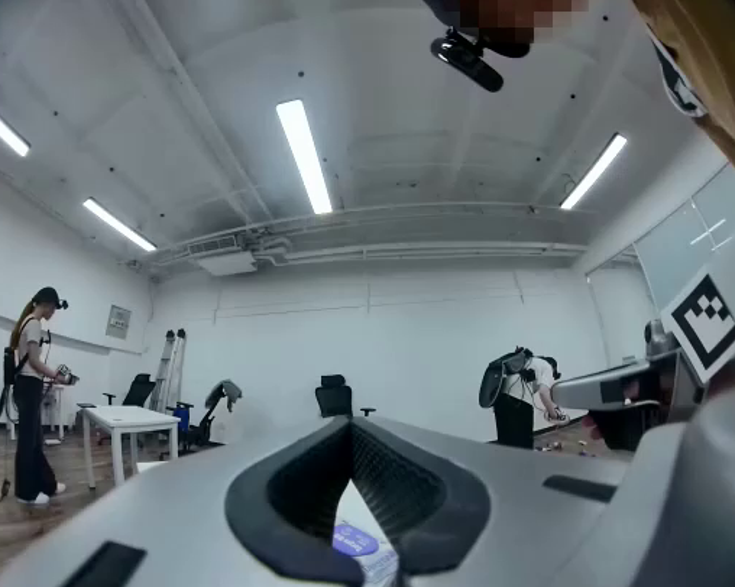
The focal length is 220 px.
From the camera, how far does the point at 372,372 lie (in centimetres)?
283.6

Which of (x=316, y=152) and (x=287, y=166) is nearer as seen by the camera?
(x=316, y=152)

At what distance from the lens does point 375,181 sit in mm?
2913

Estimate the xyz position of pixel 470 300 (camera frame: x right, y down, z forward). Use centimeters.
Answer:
(160.1, 8.1, 324.6)

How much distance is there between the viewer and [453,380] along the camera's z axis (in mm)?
2785

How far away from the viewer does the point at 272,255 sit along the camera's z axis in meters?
2.910

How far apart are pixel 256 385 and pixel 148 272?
3.234 meters

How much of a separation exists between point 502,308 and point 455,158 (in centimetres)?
229.9

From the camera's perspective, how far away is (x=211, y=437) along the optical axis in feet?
7.846

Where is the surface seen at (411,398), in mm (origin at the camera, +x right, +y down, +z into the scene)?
(609, 1391, 2702)

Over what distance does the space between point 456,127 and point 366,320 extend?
2.752m

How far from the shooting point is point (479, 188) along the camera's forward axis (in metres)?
3.149

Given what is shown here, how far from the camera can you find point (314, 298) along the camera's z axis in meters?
3.248

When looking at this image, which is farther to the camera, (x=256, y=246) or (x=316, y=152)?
(x=256, y=246)

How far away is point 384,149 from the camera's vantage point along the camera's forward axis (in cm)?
246.4

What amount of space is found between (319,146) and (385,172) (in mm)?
943

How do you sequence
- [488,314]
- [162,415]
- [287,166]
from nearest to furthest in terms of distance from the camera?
[162,415] → [287,166] → [488,314]

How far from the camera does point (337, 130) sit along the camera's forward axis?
216.1 cm

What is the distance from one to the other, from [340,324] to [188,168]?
2843mm

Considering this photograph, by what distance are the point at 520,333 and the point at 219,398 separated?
14.307ft

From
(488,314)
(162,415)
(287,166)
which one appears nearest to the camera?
(162,415)

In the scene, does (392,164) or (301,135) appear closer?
(301,135)

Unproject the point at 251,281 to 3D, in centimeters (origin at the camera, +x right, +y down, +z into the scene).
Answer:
(-194.3, -23.5, 337.1)
